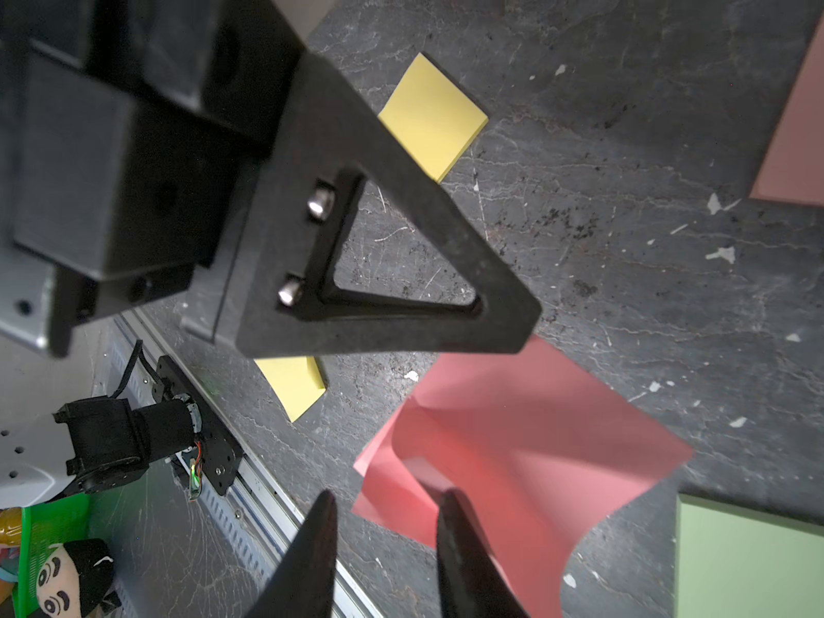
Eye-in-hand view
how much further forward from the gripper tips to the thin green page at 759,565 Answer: 40 millimeters.
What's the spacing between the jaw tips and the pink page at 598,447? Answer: 64 millimeters.
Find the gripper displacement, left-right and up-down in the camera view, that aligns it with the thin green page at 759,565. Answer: 182 millimeters right, then 94 millimeters down.
